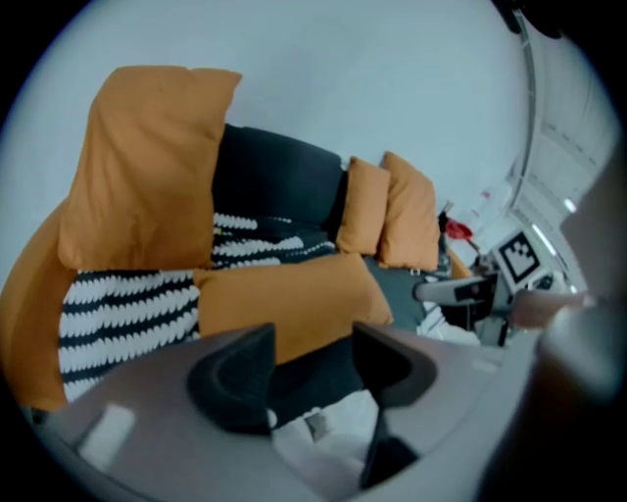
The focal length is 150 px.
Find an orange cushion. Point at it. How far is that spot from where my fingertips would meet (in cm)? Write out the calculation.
Where the fingertips would meet: at (325, 320), depth ≈ 11.0 cm
Orange cushion: at (312, 300), depth ≈ 22.7 cm
Ahead = object depth − fingertip depth = 22.7 − 11.0 = 11.7 cm
Right of the fingertips ≈ -1.3 cm
Down from the fingertips ≈ 2.3 cm
Total distance = √(ahead² + right² + down²) = √(11.7² + (-1.3)² + 2.3²) = 12.0 cm
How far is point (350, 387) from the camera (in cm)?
23.5
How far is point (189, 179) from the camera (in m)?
0.206
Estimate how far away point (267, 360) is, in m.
0.076
